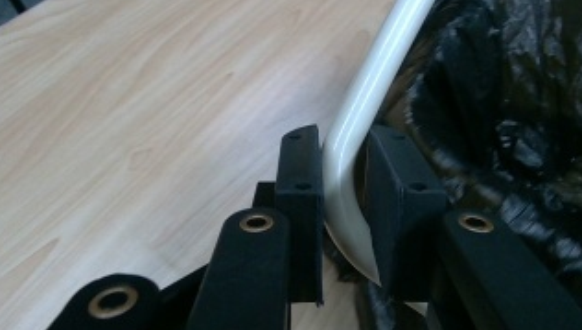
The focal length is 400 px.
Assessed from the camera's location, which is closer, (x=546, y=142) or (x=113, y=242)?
(x=546, y=142)

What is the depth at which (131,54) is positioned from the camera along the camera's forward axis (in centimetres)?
34.2

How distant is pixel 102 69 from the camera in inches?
13.17

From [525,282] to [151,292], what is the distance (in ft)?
0.182

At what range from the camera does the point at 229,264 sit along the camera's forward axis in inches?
2.52

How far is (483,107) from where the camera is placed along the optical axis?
0.183 metres

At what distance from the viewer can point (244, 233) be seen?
7.2 cm

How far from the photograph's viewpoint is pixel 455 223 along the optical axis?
0.072 m

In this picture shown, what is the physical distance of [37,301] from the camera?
0.825 feet

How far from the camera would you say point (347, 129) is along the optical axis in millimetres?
98

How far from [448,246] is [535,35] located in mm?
174

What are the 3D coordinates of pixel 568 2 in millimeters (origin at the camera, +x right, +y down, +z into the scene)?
(139, -81, 190)

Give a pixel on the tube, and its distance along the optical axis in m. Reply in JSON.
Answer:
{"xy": [349, 176], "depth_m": 0.100}

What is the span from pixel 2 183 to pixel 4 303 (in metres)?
0.084

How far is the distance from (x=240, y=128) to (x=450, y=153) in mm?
197

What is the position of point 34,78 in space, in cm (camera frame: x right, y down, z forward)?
(-20.9, -7.1, 32.8)

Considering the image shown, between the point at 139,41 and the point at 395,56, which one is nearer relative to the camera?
the point at 395,56
